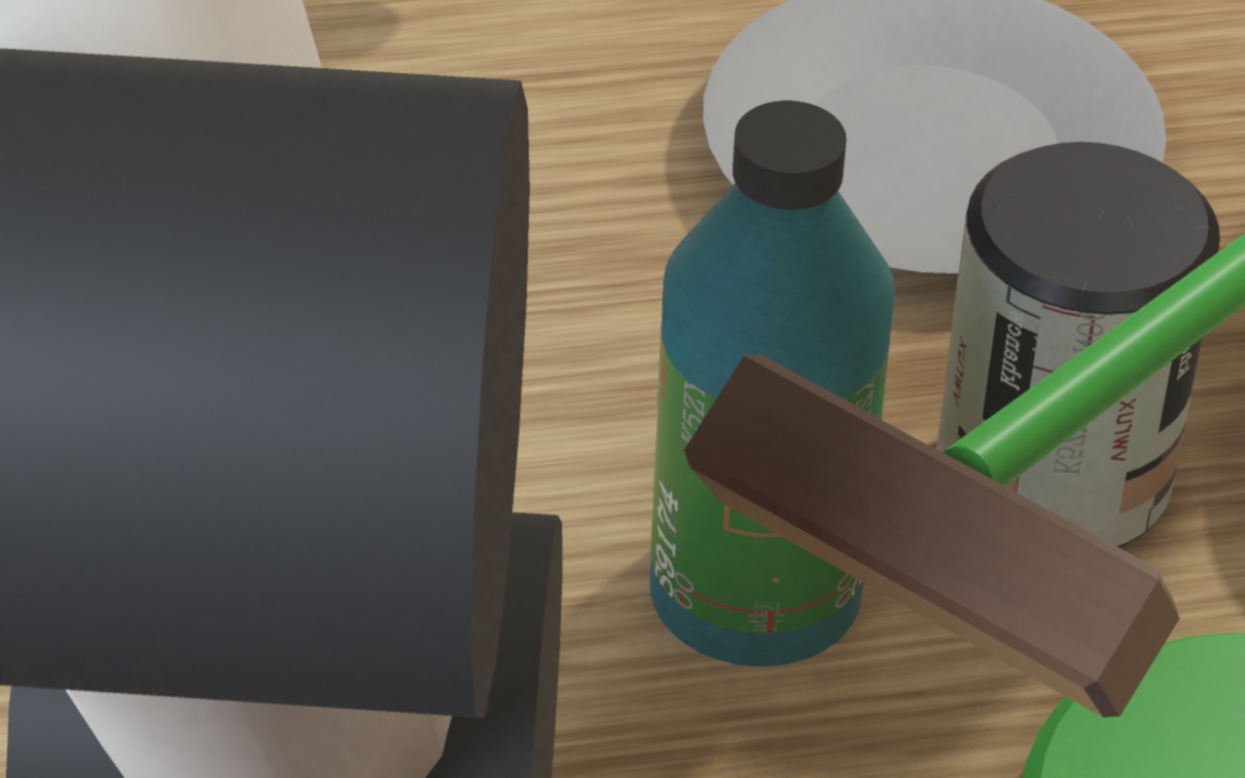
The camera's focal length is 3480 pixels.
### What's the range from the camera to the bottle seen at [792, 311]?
94.1 centimetres

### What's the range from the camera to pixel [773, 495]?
63.7 centimetres

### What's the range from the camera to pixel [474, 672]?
53.5 centimetres

